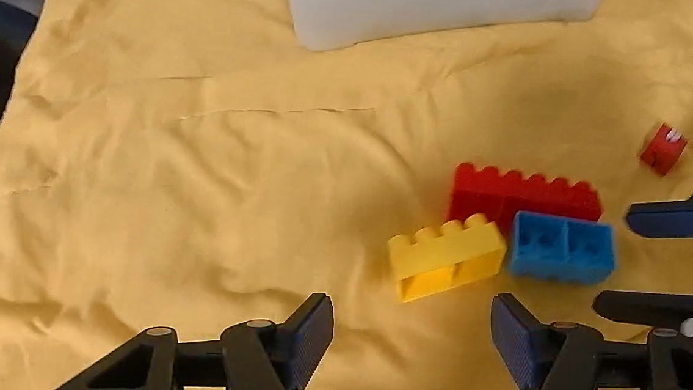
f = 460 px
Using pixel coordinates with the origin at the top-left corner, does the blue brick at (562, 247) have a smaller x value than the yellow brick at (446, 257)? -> no
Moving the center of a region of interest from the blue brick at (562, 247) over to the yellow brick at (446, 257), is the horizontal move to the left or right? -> left
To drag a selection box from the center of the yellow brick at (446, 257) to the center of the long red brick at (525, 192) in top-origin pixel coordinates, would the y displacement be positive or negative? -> negative
